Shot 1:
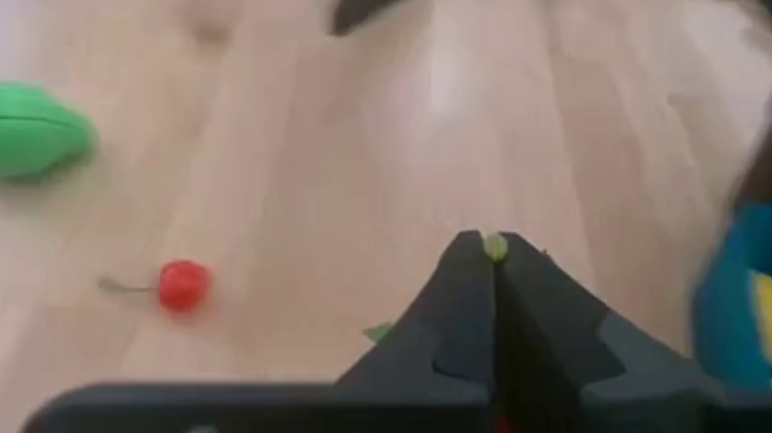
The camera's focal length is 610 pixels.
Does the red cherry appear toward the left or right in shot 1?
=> left
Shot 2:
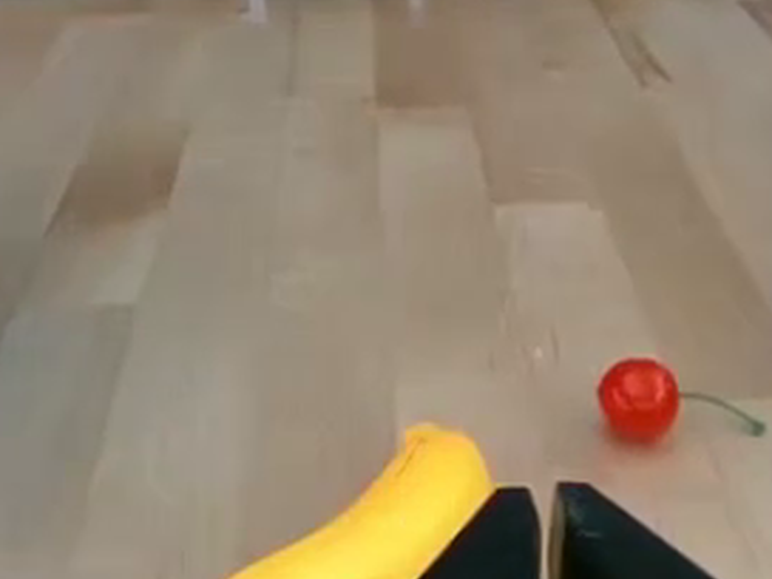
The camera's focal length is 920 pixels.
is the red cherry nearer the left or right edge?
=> right
